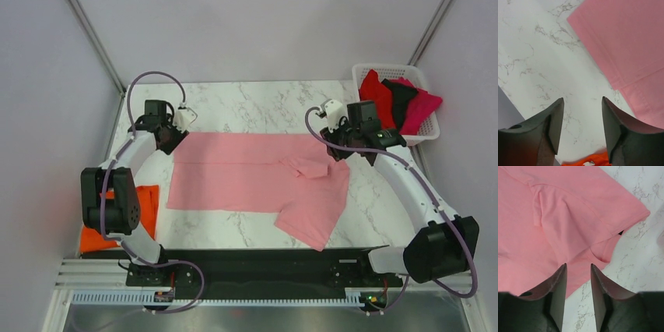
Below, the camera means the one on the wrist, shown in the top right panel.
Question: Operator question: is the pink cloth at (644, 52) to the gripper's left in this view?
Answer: No.

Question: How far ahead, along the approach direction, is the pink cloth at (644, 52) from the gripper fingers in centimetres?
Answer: 6.8 cm.

